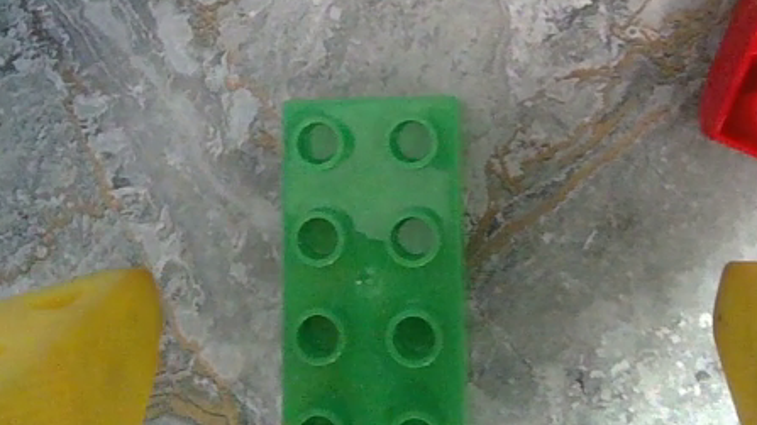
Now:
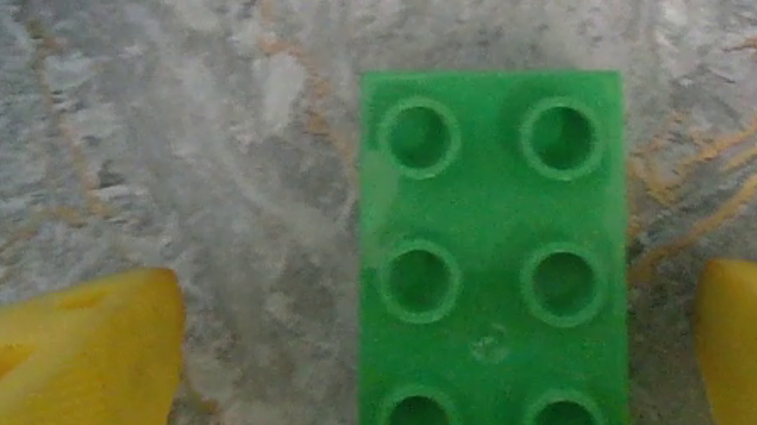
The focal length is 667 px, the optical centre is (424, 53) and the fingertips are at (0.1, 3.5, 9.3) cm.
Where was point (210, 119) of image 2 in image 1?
[192, 137]
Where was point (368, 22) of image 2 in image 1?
[302, 66]
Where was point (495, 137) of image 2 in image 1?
[374, 143]
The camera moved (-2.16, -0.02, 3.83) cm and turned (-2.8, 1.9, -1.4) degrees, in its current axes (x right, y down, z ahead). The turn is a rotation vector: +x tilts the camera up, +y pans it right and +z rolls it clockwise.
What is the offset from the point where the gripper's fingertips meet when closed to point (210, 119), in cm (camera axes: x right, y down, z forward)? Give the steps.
Match in image 1: (192, 137)
Lens distortion: small
Corrected for the turn = (192, 137) rotated by (2.8, -1.9, 1.4) degrees = (166, 99)
Parallax in x = 166 - 210 = -44 px
Pixels from centre = 166 - 424 = -258 px
Depth = (focal length × move right - pixels from centre × move ahead) / parallax = (667 × (-2.16) - (-258) × 3.83) / (-44) = (-1440.72 - (-988.14)) / (-44) = -452.58 / (-44) = 10.3 cm
Right of the camera = (x - centre x) × depth / focal length = (210 - 424) × 10.3 / 667 = -3.3 cm
Down from the camera = (y - centre y) × depth / focal length = (119 - 53) × 10.3 / 667 = 1.0 cm
From the fingertips = (right, down, depth) - fingertips = (-3.3, 1.0, 10.3) - (0.1, 3.5, 9.3) = (-3.4, -2.5, 1.0) cm
Between the fingers? no
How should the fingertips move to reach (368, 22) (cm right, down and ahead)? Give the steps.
Match in image 1: (302, 66)
Lens distortion: small
Corrected for the turn = (302, 66) rotated by (2.8, -1.9, 1.4) degrees = (279, 30)
Parallax in x = 279 - 368 = -89 px
Pixels from centre = 279 - 424 = -145 px
Depth = (focal length × move right - pixels from centre × move ahead) / parallax = (667 × (-2.16) - (-145) × 3.83) / (-89) = (-1440.72 - (-555.35)) / (-89) = -885.37 / (-89) = 9.9 cm
Right of the camera = (x - centre x) × depth / focal length = (368 - 424) × 9.9 / 667 = -0.8 cm
Down from the camera = (y - centre y) × depth / focal length = (22 - 53) × 9.9 / 667 = -0.5 cm
From the fingertips = (right, down, depth) - fingertips = (-0.8, -0.5, 9.9) - (0.1, 3.5, 9.3) = (-0.9, -4.0, 0.6) cm
Between the fingers? no
